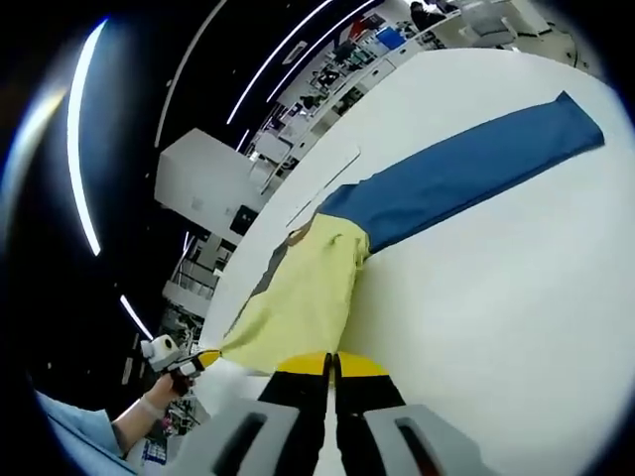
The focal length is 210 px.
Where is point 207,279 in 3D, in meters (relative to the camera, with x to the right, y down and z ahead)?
(-3.327, 0.738, 5.080)

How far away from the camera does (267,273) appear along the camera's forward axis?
492 millimetres

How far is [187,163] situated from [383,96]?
288.4 centimetres

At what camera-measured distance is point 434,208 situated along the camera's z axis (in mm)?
178

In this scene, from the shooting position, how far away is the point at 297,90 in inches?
184.91

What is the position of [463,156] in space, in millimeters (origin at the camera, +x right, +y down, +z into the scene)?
(142, -101, 169)

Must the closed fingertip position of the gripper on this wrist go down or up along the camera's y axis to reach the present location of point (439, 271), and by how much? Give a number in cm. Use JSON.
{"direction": "up", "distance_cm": 4.1}

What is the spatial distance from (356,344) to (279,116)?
6.471 metres

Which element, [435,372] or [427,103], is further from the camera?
[427,103]

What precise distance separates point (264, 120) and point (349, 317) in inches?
250.59

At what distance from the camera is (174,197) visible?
2544 mm

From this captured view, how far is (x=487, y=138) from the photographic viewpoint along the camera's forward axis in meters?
0.146

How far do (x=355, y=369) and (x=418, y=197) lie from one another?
0.599 feet

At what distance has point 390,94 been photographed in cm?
46.8

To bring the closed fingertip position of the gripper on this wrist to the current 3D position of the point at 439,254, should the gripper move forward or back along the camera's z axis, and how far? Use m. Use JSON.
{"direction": "forward", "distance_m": 0.027}

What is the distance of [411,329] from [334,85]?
17.990ft

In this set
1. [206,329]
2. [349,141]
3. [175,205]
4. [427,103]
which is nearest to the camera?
[427,103]

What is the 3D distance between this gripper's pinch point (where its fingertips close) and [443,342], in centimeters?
6.7

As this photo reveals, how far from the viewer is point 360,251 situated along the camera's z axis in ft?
0.721

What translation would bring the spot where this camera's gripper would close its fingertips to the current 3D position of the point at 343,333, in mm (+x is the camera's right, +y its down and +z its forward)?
(4, 26, 71)

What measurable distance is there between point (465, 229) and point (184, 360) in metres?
0.509

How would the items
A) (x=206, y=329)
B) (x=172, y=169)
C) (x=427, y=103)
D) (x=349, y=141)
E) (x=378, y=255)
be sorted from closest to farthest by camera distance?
(x=378, y=255) < (x=427, y=103) < (x=349, y=141) < (x=206, y=329) < (x=172, y=169)

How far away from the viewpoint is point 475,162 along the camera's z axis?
0.503ft

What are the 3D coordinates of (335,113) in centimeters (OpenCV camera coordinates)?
(16.2, -296.5, 375.2)

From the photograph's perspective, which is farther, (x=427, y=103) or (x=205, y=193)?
(x=205, y=193)

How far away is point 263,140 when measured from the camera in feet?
6.784

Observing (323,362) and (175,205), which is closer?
(323,362)
